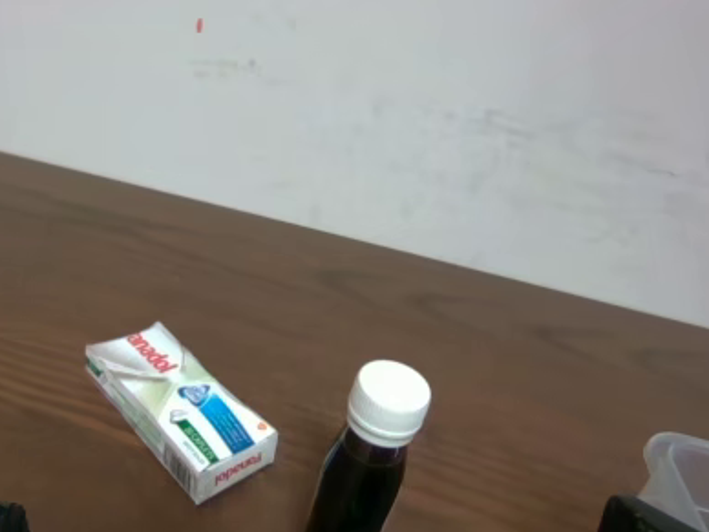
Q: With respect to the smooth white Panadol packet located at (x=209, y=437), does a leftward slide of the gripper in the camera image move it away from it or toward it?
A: toward it
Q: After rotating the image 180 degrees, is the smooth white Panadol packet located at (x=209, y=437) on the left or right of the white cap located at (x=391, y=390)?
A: right
